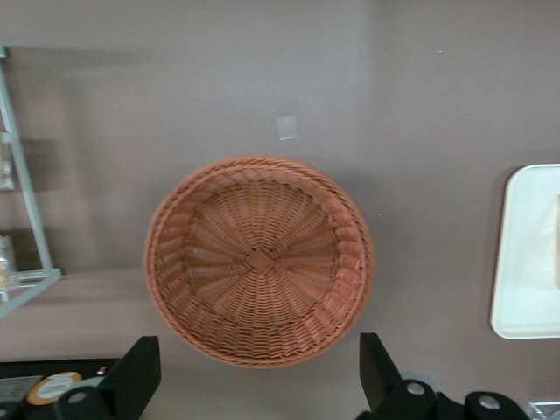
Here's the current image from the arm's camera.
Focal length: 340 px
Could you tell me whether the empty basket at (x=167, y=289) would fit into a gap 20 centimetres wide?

No.

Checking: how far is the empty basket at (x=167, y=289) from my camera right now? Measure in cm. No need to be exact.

About 46 centimetres.

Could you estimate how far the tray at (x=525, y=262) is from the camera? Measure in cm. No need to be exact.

The camera is 49 centimetres from the tray at (x=525, y=262).

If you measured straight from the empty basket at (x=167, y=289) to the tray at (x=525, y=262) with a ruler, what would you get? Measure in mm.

Estimated: 515 millimetres.

